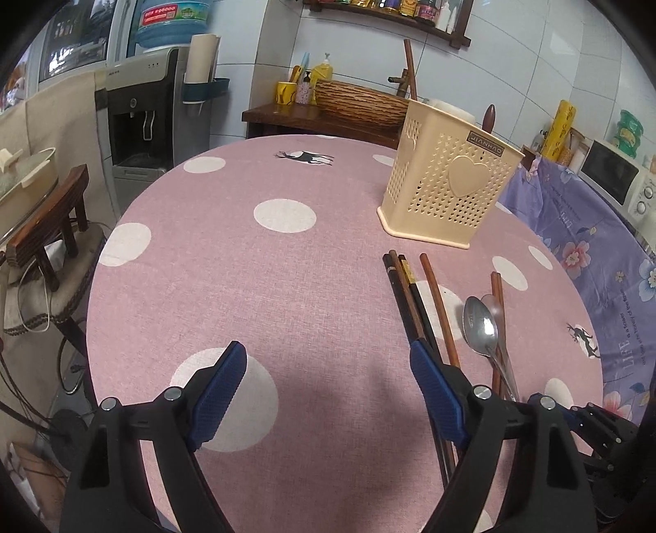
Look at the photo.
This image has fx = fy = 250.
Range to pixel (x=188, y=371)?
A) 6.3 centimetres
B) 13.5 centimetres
B
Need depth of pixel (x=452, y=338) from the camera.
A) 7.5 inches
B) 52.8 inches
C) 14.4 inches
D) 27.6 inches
A
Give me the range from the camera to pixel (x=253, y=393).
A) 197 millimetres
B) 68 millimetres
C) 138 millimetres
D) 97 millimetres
C
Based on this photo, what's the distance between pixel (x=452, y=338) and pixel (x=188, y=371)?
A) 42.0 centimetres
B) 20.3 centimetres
B
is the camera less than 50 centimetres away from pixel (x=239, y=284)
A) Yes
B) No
A
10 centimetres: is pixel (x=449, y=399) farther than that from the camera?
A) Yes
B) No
B
